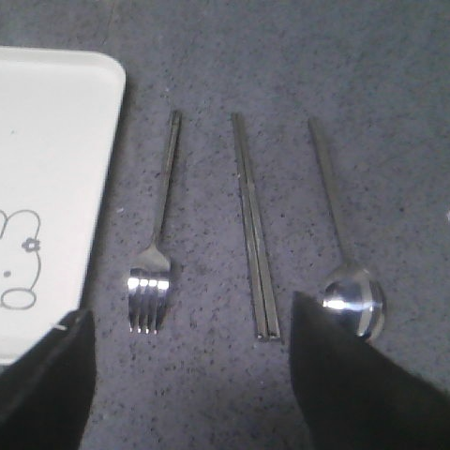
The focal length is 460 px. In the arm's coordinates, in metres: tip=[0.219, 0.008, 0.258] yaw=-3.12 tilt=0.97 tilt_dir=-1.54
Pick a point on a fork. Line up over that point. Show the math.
Fork: at (148, 283)
Where the gripper would land: (205, 444)
Error right in the picture ≈ -0.032 m
Error up in the picture ≈ 0.088 m
Picture right, in the arm's axes = (cos(yaw), sin(yaw)) = (cos(-3.12), sin(-3.12)) = (-1.000, -0.022)
Picture up, in the arm's axes = (-sin(yaw), cos(yaw)) = (0.022, -1.000)
Move = error right × picture right + error up × picture up = -0.032 × (-1.000, -0.022) + 0.088 × (0.022, -1.000) = (0.034, -0.087) m
Goal = tip + move = (0.219, 0.008) + (0.034, -0.087) = (0.253, -0.079) m
Distance to move = √(0.034² + (-0.087)²) = 0.093 m
Lined up to begin with (within 0.02 m)? 0.093 ≥ 0.02, so no
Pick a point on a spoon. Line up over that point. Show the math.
Spoon: at (354, 299)
Where the gripper would land: (205, 444)
Error right in the picture ≈ 0.094 m
Error up in the picture ≈ 0.078 m
Picture right, in the arm's axes = (cos(yaw), sin(yaw)) = (cos(-3.12), sin(-3.12)) = (-1.000, -0.022)
Picture up, in the arm's axes = (-sin(yaw), cos(yaw)) = (0.022, -1.000)
Move = error right × picture right + error up × picture up = 0.094 × (-1.000, -0.022) + 0.078 × (0.022, -1.000) = (-0.092, -0.080) m
Goal = tip + move = (0.219, 0.008) + (-0.092, -0.080) = (0.127, -0.072) m
Distance to move = √((-0.092)² + (-0.080)²) = 0.122 m
Lined up to begin with (within 0.02 m)? 0.122 ≥ 0.02, so no
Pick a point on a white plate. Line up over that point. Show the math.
White plate: at (3, 131)
Where the gripper would land: (205, 444)
Error right in the picture ≈ -0.147 m
Error up in the picture ≈ 0.218 m
Picture right, in the arm's axes = (cos(yaw), sin(yaw)) = (cos(-3.12), sin(-3.12)) = (-1.000, -0.022)
Picture up, in the arm's axes = (-sin(yaw), cos(yaw)) = (0.022, -1.000)
Move = error right × picture right + error up × picture up = -0.147 × (-1.000, -0.022) + 0.218 × (0.022, -1.000) = (0.152, -0.215) m
Goal = tip + move = (0.219, 0.008) + (0.152, -0.215) = (0.371, -0.207) m
Distance to move = √(0.152² + (-0.215)²) = 0.263 m
Lined up to begin with (within 0.02 m)? 0.263 ≥ 0.02, so no
